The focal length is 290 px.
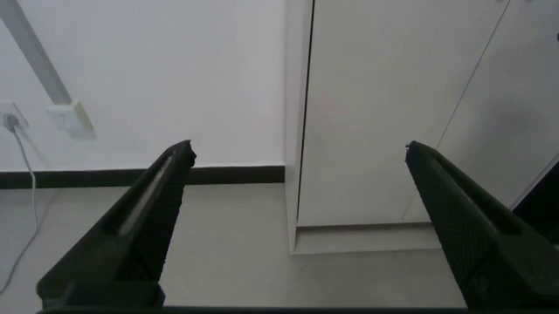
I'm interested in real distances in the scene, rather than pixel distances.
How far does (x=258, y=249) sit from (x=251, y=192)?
0.167 m

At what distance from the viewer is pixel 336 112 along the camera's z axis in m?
0.388

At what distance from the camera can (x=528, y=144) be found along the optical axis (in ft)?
1.446

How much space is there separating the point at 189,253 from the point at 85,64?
45.1cm

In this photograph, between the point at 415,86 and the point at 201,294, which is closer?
the point at 415,86

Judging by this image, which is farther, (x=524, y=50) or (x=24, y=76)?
(x=24, y=76)

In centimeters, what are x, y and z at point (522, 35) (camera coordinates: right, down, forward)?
(29.0, -14.7, 33.1)

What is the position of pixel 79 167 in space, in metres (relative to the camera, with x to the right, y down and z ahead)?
(-0.512, 0.022, 0.732)

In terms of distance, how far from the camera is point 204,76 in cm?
59.1

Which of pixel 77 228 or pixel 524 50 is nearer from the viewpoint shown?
pixel 524 50

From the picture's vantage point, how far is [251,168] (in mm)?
754

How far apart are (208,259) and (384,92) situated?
1.660 ft

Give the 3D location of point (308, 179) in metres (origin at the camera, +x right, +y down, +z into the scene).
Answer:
(0.052, 0.032, 0.472)

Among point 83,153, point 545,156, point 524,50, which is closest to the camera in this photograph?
point 524,50

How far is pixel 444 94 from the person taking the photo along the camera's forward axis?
377mm

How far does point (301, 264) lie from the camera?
25.02 inches

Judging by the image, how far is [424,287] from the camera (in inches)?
23.84

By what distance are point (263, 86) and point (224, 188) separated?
310 mm

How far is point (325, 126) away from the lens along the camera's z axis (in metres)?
0.402

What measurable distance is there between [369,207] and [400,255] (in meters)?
0.215

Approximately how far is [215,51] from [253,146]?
244mm

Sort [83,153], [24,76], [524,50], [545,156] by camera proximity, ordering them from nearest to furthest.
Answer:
[524,50]
[545,156]
[24,76]
[83,153]

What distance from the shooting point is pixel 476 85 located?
0.369 metres
